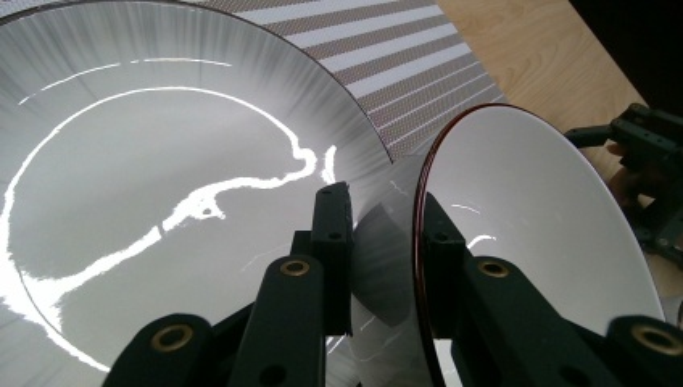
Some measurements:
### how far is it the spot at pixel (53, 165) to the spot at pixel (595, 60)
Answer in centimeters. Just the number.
60.2

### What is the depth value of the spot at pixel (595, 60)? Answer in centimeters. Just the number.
47.9

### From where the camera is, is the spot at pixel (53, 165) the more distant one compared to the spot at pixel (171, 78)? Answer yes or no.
no

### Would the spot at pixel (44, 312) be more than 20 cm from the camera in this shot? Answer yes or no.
no

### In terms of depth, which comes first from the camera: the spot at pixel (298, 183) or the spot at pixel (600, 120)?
spot at pixel (298, 183)

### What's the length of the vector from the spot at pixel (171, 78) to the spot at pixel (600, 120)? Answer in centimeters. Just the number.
46.2

